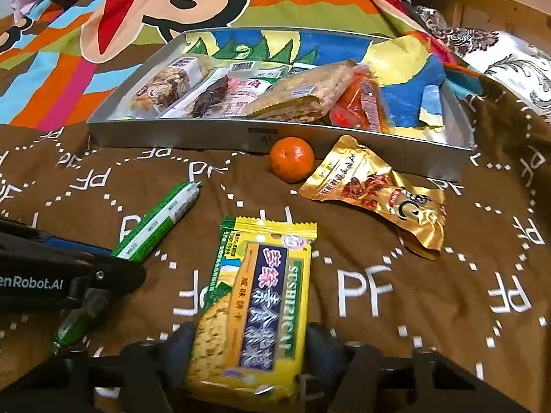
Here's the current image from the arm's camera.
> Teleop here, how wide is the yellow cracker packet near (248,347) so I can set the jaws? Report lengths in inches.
I'd put it at 1.8 inches.
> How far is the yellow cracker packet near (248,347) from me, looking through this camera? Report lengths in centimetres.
Depth: 12.7 centimetres.
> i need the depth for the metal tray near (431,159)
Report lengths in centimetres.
The depth is 20.6 centimetres.
